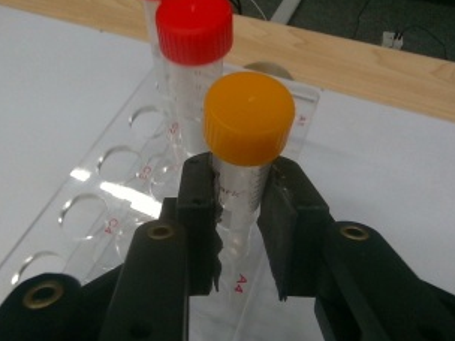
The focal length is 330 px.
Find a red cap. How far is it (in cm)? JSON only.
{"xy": [193, 14], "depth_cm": 8.4}
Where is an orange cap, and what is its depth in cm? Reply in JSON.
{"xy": [249, 102], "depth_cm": 6.2}
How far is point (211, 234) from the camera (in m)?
0.076
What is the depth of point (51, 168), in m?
0.213
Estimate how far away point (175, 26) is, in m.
0.083
